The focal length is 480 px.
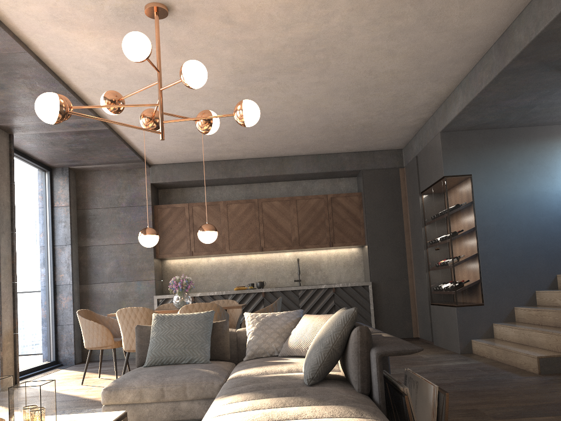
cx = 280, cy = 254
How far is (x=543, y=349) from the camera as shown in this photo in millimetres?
4755

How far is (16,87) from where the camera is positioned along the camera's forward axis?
15.2 feet

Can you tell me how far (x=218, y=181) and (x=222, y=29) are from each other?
4092mm

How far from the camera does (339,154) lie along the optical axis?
25.6ft

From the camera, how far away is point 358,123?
6.43 meters

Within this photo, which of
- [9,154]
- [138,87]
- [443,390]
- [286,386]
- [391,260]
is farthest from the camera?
[391,260]

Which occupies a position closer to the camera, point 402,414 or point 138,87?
point 402,414

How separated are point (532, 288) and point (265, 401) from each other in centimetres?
482

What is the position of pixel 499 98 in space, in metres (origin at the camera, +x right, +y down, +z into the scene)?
(2.29, -1.63, 5.06)

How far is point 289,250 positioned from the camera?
7.88 metres

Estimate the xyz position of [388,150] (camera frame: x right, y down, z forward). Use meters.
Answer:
(1.74, -1.68, 7.80)

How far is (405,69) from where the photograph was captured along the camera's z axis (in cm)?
492

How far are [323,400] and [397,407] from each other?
596 mm

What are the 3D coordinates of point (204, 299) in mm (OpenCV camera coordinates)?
(-1183, 688, 7541)

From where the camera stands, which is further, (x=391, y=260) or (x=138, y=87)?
(x=391, y=260)

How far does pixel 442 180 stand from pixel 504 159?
2.61 feet

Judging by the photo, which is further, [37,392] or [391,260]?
[391,260]

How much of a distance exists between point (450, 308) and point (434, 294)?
0.67 metres

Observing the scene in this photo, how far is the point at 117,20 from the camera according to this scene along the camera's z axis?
3723 millimetres

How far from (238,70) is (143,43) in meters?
1.69

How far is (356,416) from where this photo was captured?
200cm

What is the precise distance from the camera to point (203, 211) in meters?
7.87

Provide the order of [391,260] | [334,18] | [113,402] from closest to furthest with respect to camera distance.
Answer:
[113,402], [334,18], [391,260]
